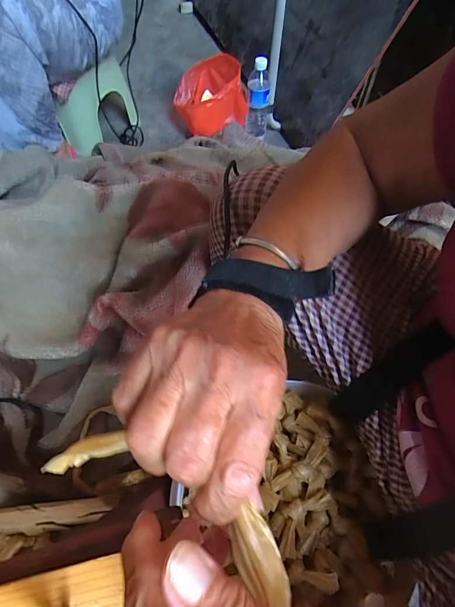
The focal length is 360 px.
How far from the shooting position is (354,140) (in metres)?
0.300

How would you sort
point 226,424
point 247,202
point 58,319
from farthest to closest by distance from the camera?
point 58,319 > point 247,202 > point 226,424

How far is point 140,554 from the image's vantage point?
0.139 metres

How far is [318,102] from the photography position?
3.400ft

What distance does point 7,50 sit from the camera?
23.11 inches

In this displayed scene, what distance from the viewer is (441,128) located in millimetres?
240

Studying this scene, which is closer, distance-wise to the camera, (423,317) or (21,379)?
(423,317)

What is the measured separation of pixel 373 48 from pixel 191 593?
109.8 cm

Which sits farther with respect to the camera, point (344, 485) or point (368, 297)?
point (344, 485)

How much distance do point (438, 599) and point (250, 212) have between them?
348mm

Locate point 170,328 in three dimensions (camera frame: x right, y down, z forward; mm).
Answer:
(-28, 13, 177)

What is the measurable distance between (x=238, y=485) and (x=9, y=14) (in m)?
0.759

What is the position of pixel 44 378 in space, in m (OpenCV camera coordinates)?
(-0.289, 0.118, 0.564)

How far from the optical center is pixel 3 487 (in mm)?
486

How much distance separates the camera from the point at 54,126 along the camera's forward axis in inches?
31.31

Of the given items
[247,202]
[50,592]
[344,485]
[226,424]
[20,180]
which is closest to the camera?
[226,424]

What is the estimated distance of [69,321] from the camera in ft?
1.806

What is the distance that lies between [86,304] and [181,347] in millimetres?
444

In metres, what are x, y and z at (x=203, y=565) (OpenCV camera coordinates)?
(-0.008, 0.090, 0.123)

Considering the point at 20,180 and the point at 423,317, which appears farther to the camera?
the point at 20,180

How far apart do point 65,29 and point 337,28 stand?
71.9 cm

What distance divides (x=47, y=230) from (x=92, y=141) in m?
0.614

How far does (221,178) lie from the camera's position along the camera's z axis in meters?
0.727
